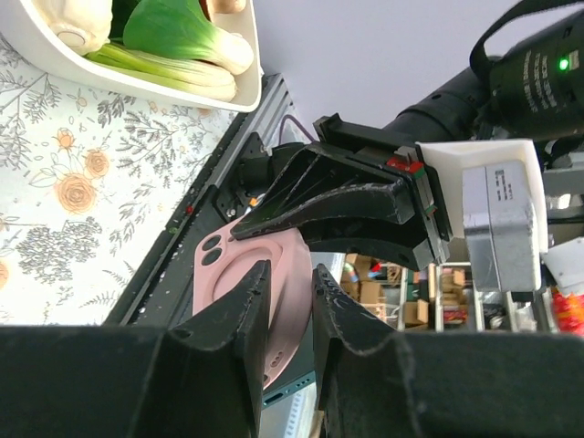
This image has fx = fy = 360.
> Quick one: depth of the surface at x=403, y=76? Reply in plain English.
From where the picture was taken, the surface at x=403, y=76 is about 29.1 inches away.
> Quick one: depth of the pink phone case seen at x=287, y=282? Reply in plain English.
From where the picture was taken, the pink phone case seen at x=287, y=282 is about 7.0 inches away.
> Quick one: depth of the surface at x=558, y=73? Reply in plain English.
From where the picture was taken, the surface at x=558, y=73 is about 6.3 inches away.
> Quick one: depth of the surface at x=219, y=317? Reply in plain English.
From where the picture was taken, the surface at x=219, y=317 is about 3.4 inches away.
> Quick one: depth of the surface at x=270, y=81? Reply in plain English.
From where the picture was taken, the surface at x=270, y=81 is about 31.0 inches away.
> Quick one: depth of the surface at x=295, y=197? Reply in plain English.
From where the picture was taken, the surface at x=295, y=197 is about 9.1 inches away.
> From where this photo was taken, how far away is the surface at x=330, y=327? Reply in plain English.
In this image, the depth of the surface at x=330, y=327 is roughly 3.1 inches.
